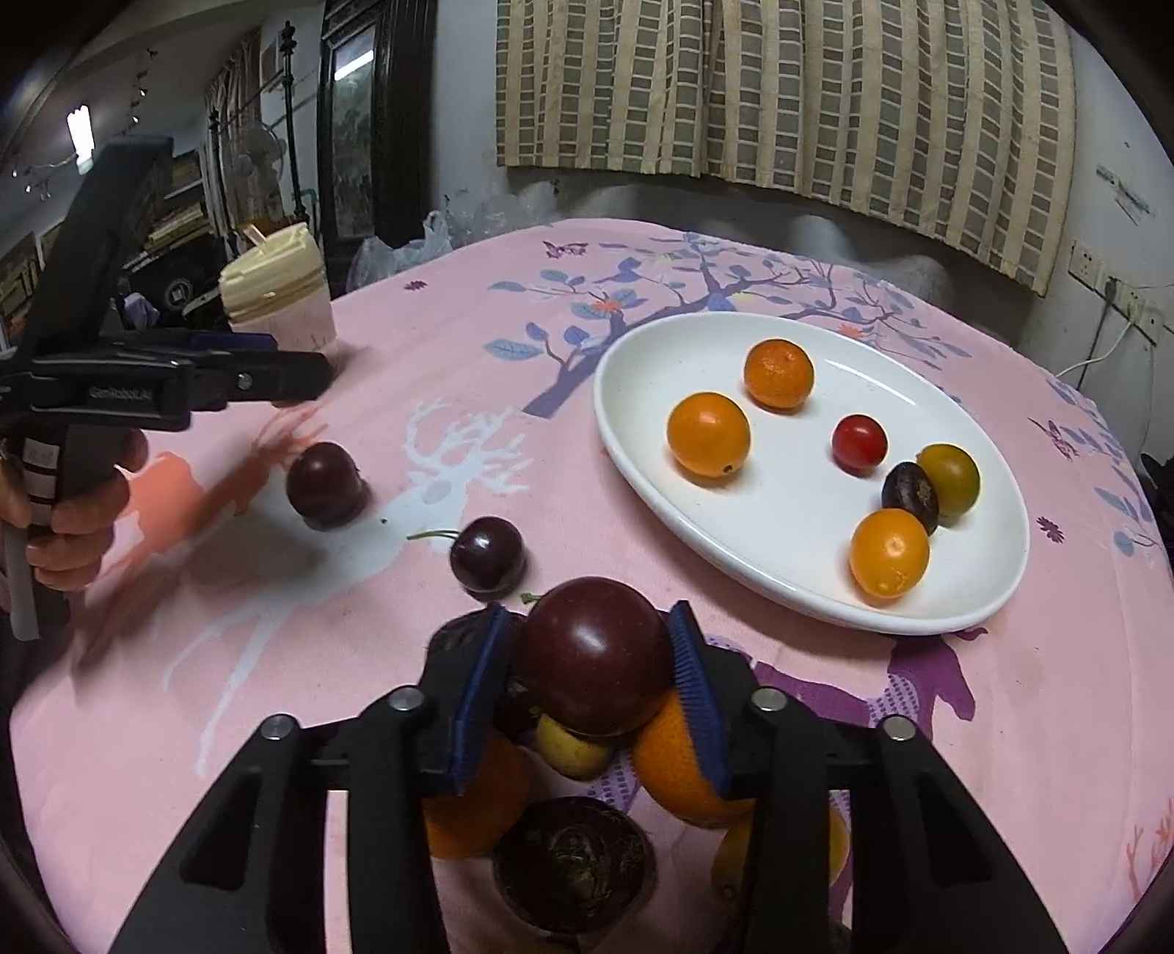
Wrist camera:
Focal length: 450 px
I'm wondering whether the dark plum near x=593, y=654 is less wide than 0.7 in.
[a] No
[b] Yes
a
